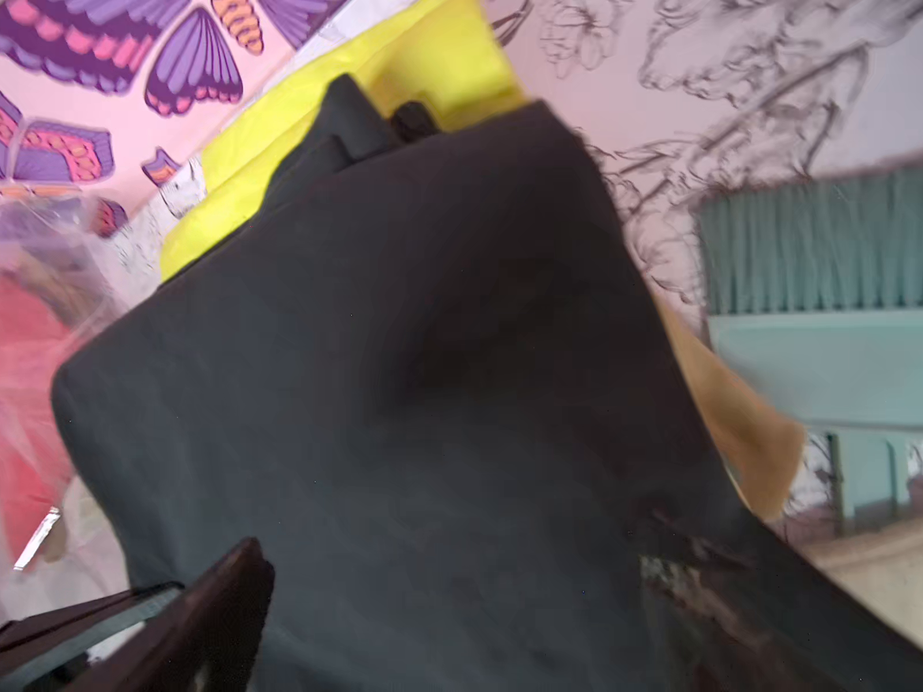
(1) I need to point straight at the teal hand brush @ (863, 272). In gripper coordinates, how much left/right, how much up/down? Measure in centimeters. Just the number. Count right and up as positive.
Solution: +18.7, +3.4
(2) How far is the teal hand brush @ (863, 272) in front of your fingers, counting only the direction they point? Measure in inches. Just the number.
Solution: 4.4
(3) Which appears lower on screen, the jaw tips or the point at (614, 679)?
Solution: the point at (614, 679)
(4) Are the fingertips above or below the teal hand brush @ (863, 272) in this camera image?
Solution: below
